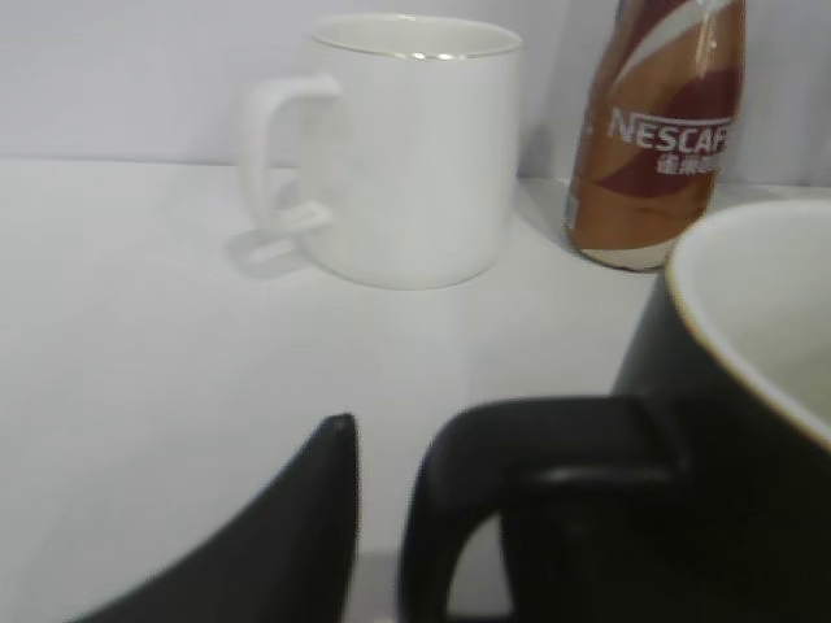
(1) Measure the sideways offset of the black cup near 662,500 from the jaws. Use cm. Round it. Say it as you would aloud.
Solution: Right three centimetres
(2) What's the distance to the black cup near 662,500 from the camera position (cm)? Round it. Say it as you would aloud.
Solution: Eight centimetres
